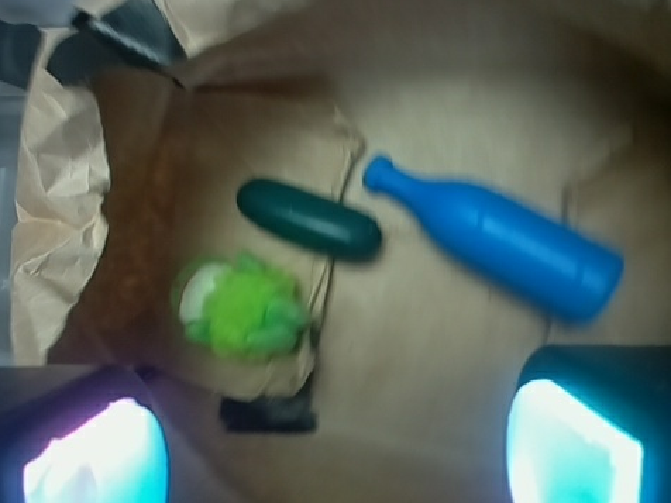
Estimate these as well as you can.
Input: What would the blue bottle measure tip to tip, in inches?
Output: 4.3
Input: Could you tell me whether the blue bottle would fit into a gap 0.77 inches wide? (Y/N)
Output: N
